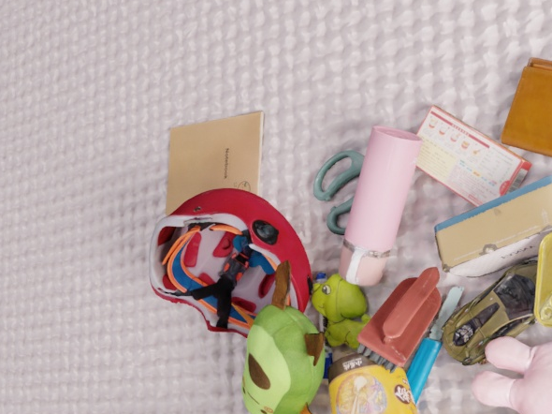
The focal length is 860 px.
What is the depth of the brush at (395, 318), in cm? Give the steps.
Opposite edges: (433, 267), (378, 364)
Real size across the line of sight: about 13.3 cm
Size in pixels = sqrt((433 - 378)^2 + (364 - 267)^2) = 112 px
Distance from the camera = focal length * real size / size in pixels = 860 * 13.3 / 112 = 102.1 cm
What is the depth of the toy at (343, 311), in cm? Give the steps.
Opposite edges: (336, 273), (336, 346)
Real size across the line of sight: about 9.8 cm
Size in pixels = 346 - 273 = 73 px
Distance from the camera = focal length * real size / size in pixels = 860 * 9.8 / 73 = 115.5 cm
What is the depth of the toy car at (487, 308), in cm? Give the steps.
Opposite edges: (442, 344), (537, 266)
Real size across the line of sight: about 14.3 cm
Size in pixels = sqrt((537 - 442)^2 + (344 - 266)^2) = 123 px
Distance from the camera = focal length * real size / size in pixels = 860 * 14.3 / 123 = 100.0 cm
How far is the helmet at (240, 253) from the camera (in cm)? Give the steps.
Opposite edges: (149, 265), (311, 266)
Real size across the line of sight: about 22.3 cm
Size in pixels = sqrt((311 - 149)^2 + (266 - 265)^2) = 162 px
Distance from the camera = focal length * real size / size in pixels = 860 * 22.3 / 162 = 118.4 cm
